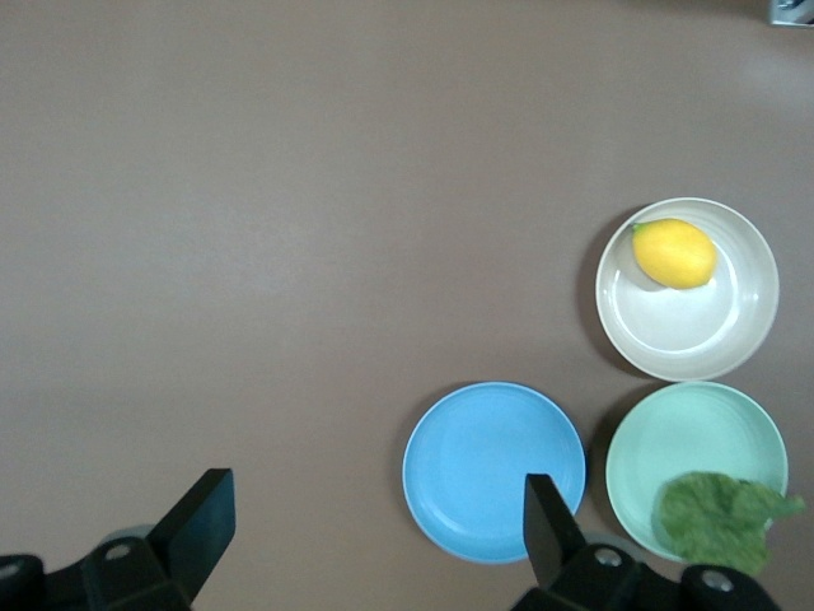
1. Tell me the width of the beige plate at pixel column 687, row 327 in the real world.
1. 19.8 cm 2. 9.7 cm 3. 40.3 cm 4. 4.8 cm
1.
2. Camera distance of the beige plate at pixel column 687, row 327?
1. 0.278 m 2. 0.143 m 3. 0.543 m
3.
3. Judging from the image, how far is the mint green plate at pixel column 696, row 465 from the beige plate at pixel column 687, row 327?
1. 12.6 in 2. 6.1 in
2.
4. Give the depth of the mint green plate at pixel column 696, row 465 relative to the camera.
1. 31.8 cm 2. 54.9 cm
2.
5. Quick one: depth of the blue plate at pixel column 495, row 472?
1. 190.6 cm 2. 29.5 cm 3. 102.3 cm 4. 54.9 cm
4.
